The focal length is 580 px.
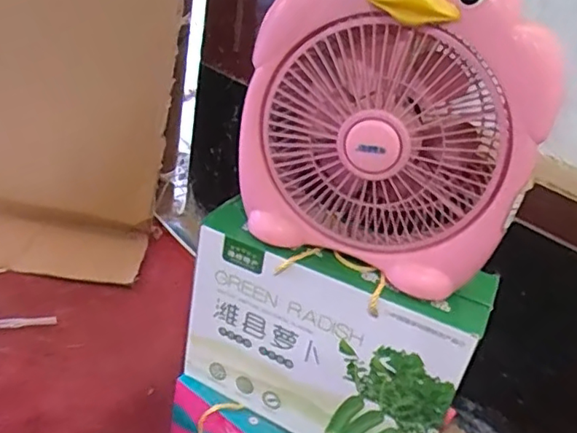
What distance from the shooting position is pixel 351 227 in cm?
70.7

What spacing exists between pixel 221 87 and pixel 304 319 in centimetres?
67.6

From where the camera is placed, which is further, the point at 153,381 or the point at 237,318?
the point at 153,381

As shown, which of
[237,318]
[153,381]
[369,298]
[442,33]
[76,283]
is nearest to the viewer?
[442,33]

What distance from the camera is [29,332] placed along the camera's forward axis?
1.085 metres

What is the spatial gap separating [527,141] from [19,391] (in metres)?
0.875

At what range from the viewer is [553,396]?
3.048ft

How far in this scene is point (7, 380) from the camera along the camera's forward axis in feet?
3.230

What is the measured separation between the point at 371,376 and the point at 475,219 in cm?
23.0

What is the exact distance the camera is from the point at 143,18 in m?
0.988

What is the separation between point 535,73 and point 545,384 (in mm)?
547

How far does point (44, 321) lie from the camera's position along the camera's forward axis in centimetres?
111.2

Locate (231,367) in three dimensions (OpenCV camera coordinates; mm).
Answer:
(-82, 214, 834)

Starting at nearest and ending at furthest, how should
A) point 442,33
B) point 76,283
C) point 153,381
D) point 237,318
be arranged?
point 442,33 → point 237,318 → point 153,381 → point 76,283

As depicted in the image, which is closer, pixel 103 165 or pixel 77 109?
pixel 77 109

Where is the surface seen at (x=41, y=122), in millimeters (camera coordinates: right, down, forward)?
(-475, -181, 1085)

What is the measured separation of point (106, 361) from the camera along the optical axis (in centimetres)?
108.6

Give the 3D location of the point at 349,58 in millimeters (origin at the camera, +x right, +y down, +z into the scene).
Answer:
(67, -174, 638)

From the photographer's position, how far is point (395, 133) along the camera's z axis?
620mm

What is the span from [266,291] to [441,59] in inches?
13.69

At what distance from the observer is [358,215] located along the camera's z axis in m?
0.692

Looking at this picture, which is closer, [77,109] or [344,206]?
[344,206]

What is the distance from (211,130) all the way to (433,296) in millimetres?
740
